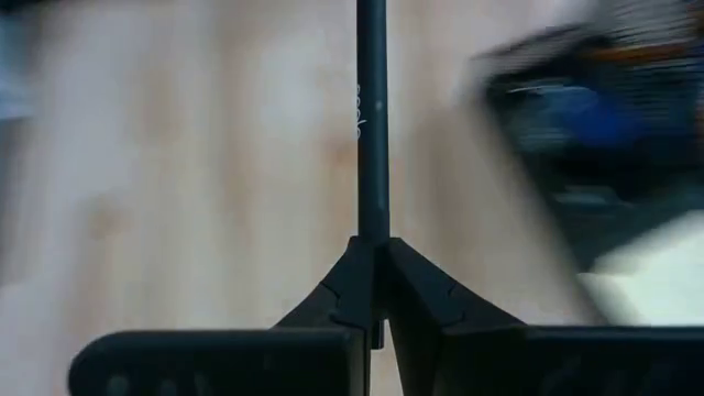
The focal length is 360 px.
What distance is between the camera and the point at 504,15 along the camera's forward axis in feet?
0.806

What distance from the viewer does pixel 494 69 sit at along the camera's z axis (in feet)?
0.770

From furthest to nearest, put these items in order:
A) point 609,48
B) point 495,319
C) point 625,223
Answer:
point 609,48 > point 625,223 > point 495,319

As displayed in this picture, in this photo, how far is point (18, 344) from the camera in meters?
0.227

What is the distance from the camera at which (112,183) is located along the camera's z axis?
0.253 metres

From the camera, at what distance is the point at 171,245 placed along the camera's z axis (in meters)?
0.232

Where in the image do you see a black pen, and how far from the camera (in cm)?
(372, 131), 10.1 cm

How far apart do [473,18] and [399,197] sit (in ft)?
0.460

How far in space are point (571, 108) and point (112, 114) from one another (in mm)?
310

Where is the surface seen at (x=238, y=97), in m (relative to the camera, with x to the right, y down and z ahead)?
(-0.081, -0.071, 0.258)

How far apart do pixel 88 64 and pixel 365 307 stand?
33.7 cm

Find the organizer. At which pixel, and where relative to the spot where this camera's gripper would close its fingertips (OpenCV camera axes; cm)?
[595, 143], offset (11.3, -4.5, 7.0)

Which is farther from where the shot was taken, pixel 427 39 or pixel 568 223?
pixel 427 39

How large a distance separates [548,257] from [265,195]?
6.78 inches

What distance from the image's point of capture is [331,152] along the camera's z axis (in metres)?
0.235

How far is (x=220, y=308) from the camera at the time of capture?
0.215 m

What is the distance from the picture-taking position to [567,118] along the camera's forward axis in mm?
186

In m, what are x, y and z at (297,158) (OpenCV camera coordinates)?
(-0.035, -0.025, 0.237)

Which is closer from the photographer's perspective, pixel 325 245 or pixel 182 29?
pixel 325 245
